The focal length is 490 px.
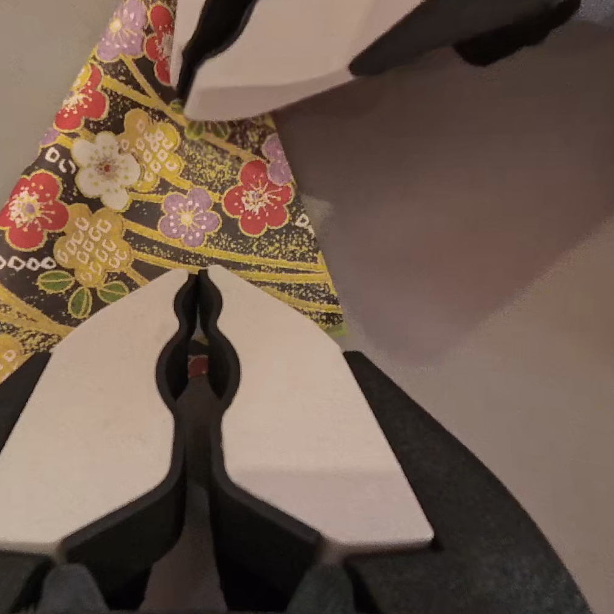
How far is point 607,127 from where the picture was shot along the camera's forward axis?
17.0cm

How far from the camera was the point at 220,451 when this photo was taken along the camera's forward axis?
0.242ft

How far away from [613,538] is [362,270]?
101mm

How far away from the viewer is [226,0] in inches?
4.71

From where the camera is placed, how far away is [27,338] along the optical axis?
126mm

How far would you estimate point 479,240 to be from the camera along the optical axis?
16.0 cm

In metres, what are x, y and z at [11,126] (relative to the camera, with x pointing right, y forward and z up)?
(-0.092, 0.137, 0.056)

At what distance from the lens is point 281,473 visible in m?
0.07

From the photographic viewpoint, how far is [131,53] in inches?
5.33

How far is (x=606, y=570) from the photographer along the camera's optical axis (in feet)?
0.51

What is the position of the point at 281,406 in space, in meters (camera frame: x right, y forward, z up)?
(-0.005, 0.084, -0.017)

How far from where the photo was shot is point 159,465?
6.9 cm

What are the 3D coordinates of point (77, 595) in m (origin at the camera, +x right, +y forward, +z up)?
(-0.026, 0.052, -0.033)
